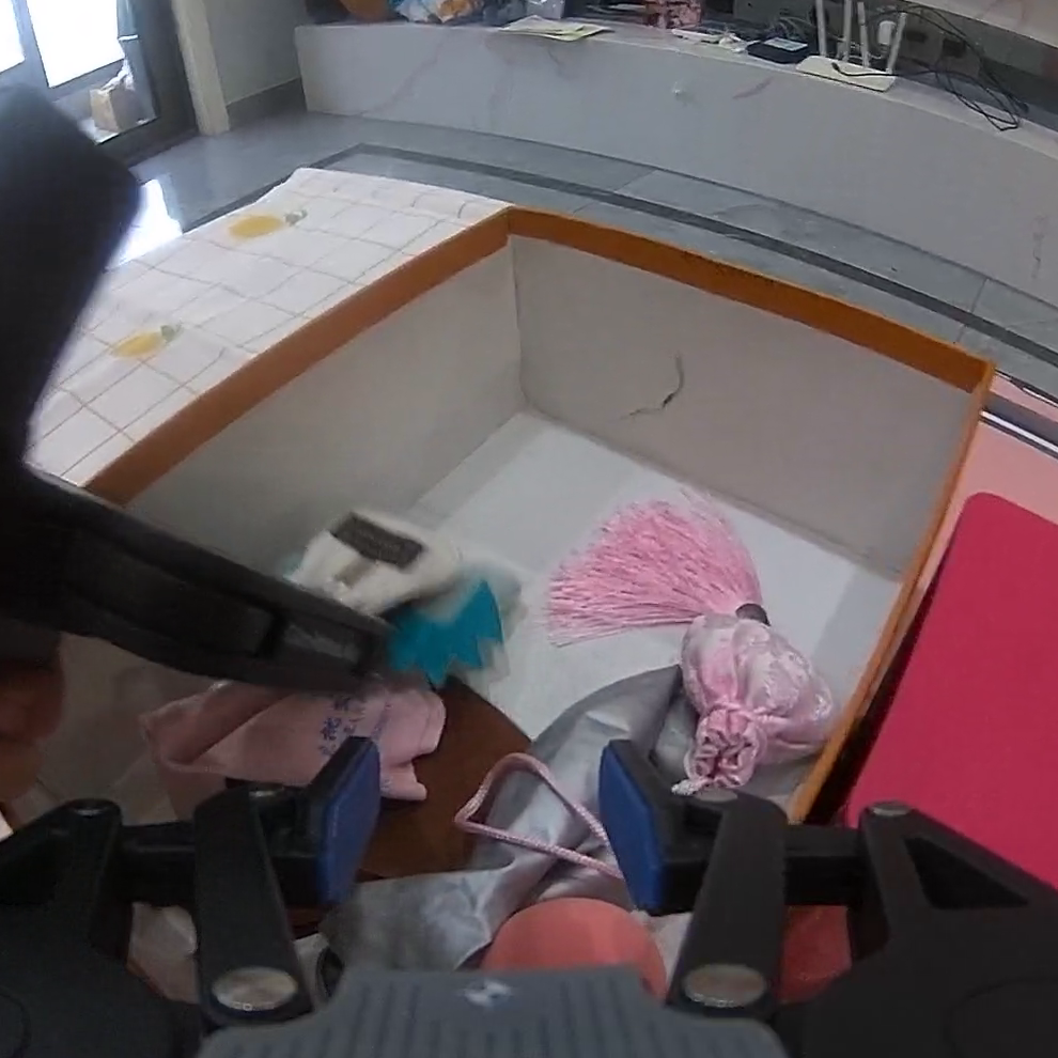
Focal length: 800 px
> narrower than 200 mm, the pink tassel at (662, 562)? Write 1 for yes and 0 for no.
1
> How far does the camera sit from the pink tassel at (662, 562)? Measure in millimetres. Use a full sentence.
The distance from the camera to the pink tassel at (662, 562) is 319 mm.
